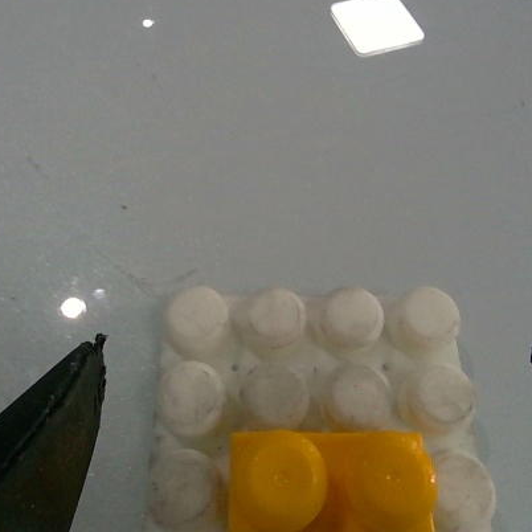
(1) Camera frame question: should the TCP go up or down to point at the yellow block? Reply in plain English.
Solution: It has to go down to point at the yellow block.
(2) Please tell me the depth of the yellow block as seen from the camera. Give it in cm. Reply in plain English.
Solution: Estimated at 14.9 cm.
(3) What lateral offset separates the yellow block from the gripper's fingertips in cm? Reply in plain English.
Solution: 1.0 cm right, more or less.
